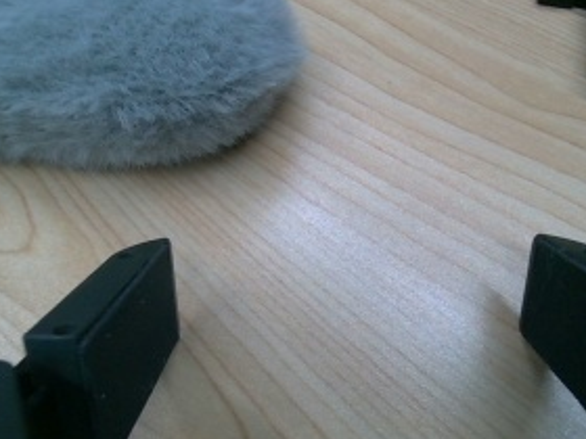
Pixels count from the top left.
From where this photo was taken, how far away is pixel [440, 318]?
103 mm
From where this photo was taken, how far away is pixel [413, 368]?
98 mm
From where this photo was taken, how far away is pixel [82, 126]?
111 mm
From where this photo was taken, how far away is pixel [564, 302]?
75 mm
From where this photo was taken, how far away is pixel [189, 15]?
115 mm
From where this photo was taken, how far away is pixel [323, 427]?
92 mm
